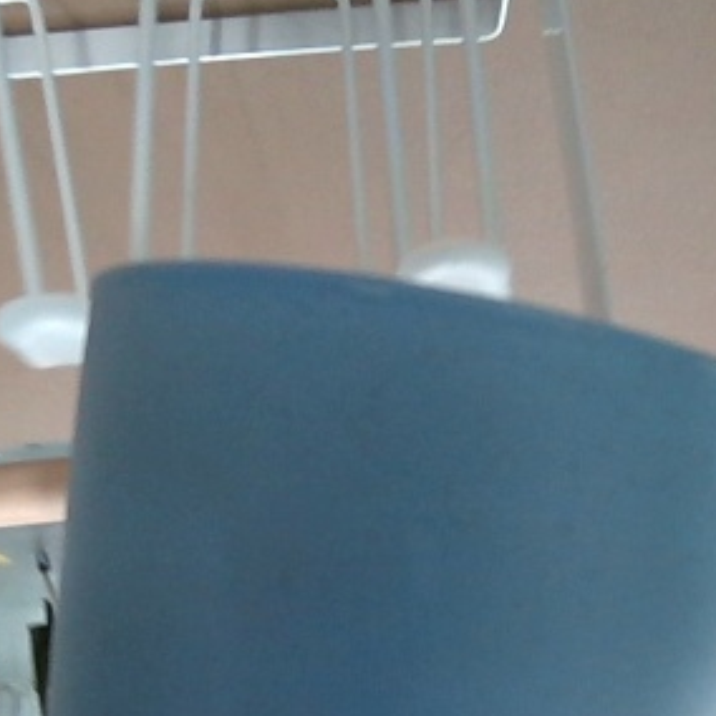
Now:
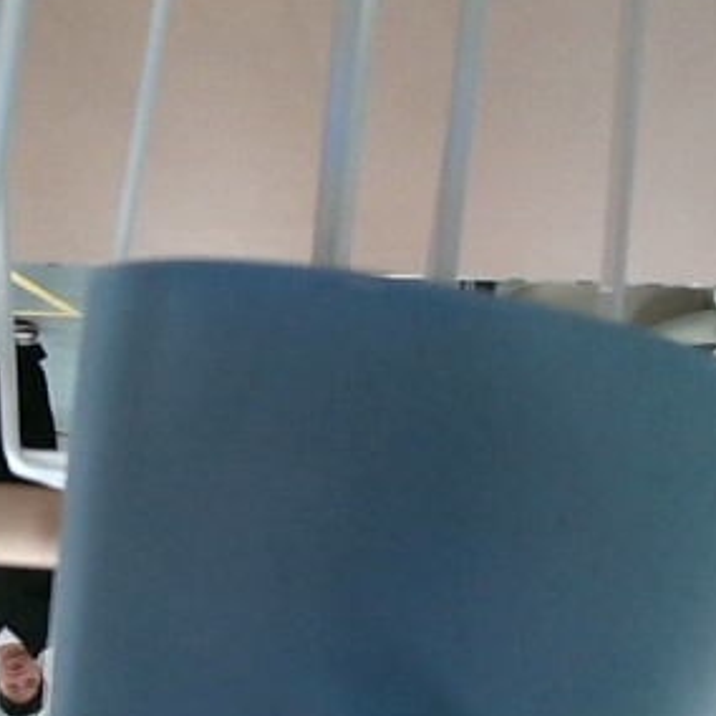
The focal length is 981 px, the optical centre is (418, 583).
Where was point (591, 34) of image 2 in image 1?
[499, 141]
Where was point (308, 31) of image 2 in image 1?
[273, 171]
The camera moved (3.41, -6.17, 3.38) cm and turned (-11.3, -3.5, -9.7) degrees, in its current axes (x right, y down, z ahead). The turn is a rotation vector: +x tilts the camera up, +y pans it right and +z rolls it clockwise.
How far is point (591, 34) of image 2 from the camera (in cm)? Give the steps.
Match in image 1: (499, 141)
Lens distortion: small
With the camera's turn undone = (499, 141) rotated by (11.3, 3.5, 9.7) degrees = (674, -94)
Shift in y = -94 − 34 = -128 px
Pixels from centre = -94 − 583 = -677 px
Depth = (focal length × move down − pixels from centre × move ahead) / shift = (981 × (-6.17) − (-677) × 3.38) / (-128) = (-6052.77 − (-2288.26)) / (-128) = -3764.51 / (-128) = 29.4 cm
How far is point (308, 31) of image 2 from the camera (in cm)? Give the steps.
Match in image 1: (273, 171)
Lens distortion: small
With the camera's turn undone = (273, 171) rotated by (11.3, 3.5, 9.7) degrees = (417, -93)
Shift in y = -93 − 31 = -124 px
Pixels from centre = -93 − 583 = -676 px
Depth = (focal length × move down − pixels from centre × move ahead) / shift = (981 × (-6.17) − (-676) × 3.38) / (-124) = (-6052.77 − (-2284.88)) / (-124) = -3767.89 / (-124) = 30.4 cm
